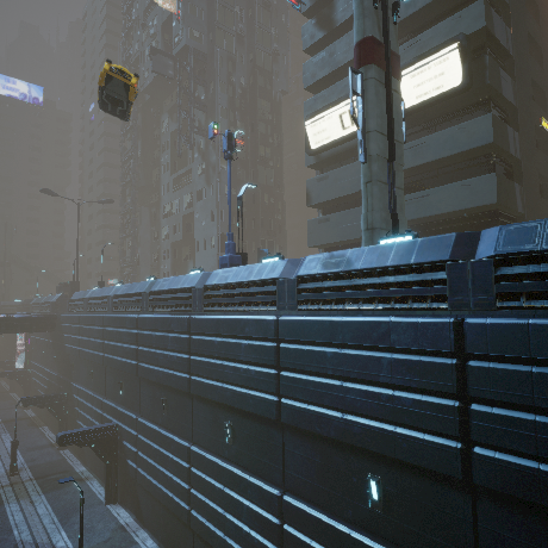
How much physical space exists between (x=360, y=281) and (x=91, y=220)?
247 ft

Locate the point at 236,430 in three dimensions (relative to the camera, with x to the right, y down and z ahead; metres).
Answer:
(-1.57, 6.29, 15.14)

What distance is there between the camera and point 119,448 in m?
23.2

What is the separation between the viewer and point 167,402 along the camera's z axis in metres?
19.4

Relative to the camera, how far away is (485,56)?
2038 centimetres

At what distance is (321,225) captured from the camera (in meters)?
27.4

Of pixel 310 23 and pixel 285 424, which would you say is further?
pixel 310 23

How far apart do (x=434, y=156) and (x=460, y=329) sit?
15.4 m

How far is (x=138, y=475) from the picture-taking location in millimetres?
21007

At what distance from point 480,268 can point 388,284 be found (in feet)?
8.06

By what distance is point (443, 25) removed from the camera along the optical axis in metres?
22.0

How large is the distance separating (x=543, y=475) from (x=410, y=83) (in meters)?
20.7

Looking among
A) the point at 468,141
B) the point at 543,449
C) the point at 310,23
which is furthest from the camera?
the point at 310,23

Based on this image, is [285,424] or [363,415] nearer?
[363,415]

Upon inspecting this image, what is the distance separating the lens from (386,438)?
406 inches

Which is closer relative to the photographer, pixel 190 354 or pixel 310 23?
pixel 190 354

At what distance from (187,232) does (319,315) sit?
1480 inches

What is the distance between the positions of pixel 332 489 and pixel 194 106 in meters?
41.5

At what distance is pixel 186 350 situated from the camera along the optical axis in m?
17.8

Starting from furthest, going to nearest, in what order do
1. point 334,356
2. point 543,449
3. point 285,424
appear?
point 285,424 → point 334,356 → point 543,449

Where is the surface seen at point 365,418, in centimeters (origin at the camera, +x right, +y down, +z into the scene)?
(247, 404, 1092)

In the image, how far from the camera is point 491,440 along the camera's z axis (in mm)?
8614

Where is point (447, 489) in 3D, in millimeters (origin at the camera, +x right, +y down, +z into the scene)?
(4003, 5056, 9390)
